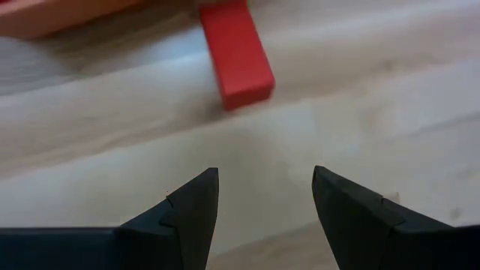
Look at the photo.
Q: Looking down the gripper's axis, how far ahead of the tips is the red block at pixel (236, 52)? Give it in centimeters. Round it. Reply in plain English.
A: The forward distance from the fingertips along the gripper's axis to the red block at pixel (236, 52) is 5 cm.
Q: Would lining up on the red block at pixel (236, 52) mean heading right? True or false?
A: False.
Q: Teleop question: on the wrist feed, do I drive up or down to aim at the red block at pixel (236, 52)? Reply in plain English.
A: To point straight at the red block at pixel (236, 52), the robot's hand shifts in its camera picture up.
